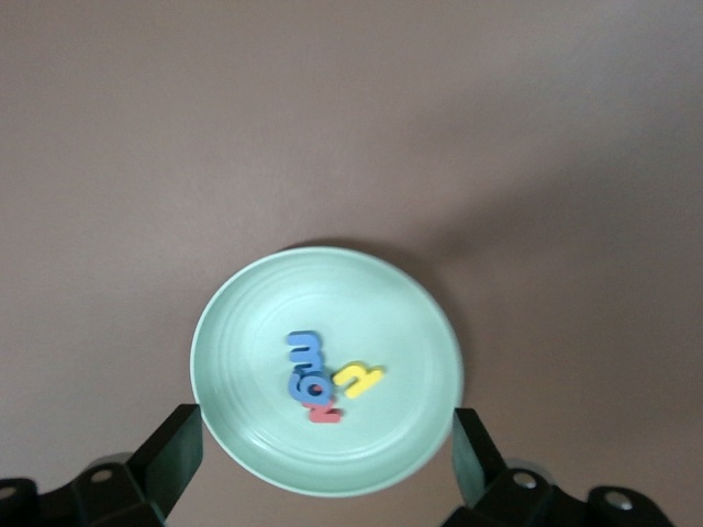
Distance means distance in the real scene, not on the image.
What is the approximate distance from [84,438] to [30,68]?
29.9 cm

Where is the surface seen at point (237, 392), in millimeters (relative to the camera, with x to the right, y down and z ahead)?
(-93, 99, 337)

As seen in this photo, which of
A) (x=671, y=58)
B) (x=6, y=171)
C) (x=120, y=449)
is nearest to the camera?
(x=671, y=58)

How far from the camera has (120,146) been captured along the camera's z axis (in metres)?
0.309

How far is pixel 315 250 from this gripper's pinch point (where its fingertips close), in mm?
146

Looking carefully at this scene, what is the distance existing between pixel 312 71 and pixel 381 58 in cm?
4.7

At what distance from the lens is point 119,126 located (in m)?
0.306

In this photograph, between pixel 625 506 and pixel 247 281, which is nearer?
pixel 625 506

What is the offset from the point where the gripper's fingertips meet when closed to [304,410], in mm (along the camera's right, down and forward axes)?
(-30, 51, 176)

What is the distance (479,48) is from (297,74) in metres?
0.122

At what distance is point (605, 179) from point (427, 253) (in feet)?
0.428

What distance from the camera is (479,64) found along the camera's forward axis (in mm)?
279

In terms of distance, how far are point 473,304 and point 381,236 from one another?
8.5 centimetres

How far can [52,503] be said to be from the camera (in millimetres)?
101

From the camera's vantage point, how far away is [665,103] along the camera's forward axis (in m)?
0.276

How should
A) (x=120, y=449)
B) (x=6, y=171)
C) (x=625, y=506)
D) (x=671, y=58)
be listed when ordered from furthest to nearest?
(x=120, y=449), (x=6, y=171), (x=671, y=58), (x=625, y=506)

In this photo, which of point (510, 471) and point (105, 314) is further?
point (105, 314)

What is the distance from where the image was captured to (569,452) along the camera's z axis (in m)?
0.337

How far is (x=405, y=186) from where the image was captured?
30.0 centimetres

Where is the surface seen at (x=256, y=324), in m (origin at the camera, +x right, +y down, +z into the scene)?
(-0.075, 0.043, 0.327)

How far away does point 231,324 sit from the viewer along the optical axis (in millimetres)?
324

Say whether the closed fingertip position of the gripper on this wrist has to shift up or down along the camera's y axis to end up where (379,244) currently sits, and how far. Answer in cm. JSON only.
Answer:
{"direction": "up", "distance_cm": 8.0}

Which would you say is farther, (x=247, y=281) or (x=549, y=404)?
(x=549, y=404)

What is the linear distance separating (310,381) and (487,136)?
0.216 metres

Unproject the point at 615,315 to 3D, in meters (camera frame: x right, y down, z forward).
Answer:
(0.191, 0.035, 0.310)

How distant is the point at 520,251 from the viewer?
305 mm

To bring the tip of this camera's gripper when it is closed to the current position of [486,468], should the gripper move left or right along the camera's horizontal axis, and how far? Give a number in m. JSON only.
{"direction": "right", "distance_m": 0.046}
